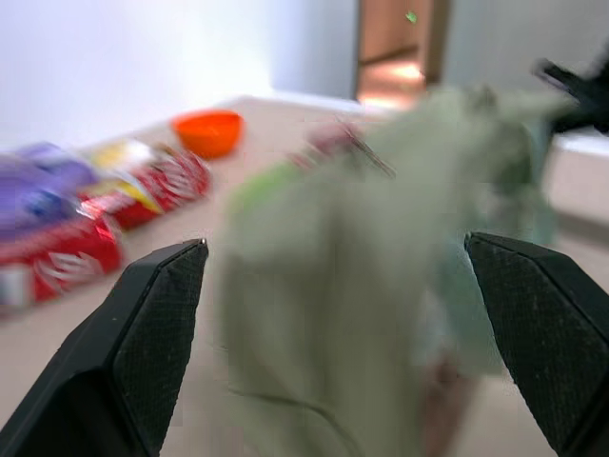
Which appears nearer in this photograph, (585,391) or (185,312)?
(585,391)

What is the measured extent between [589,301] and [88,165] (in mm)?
454

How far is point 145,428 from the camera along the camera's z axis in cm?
6.5

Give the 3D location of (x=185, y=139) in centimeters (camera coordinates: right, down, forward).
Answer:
(-17.5, -12.6, 54.2)

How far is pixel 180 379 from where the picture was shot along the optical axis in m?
0.079

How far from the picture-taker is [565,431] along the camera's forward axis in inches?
2.56

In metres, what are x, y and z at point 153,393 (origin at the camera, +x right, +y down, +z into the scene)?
(-0.028, 0.030, 0.068)

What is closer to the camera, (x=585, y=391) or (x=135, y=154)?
(x=585, y=391)

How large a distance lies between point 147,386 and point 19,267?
11.85 inches

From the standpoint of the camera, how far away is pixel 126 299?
68mm

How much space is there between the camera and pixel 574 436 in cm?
6.3

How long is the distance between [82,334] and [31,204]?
378 mm

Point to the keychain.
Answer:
(265, 186)

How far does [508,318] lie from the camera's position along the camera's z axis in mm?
83

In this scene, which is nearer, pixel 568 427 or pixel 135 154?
pixel 568 427

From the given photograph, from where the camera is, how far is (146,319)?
67mm

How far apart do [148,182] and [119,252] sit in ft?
0.317

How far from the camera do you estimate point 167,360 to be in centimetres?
7.4
